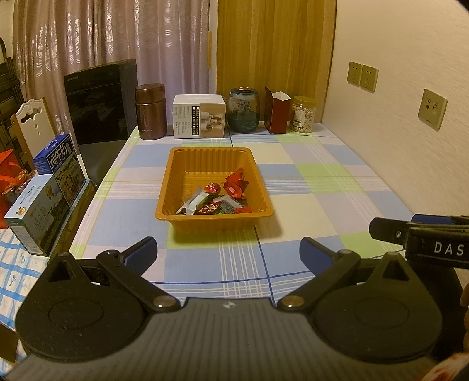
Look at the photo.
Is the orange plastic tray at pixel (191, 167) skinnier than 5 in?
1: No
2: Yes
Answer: 1
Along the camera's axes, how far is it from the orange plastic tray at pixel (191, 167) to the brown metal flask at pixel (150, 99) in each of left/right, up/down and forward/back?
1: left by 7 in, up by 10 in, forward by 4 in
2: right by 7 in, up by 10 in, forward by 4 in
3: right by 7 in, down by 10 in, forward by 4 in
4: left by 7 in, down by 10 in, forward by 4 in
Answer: 1
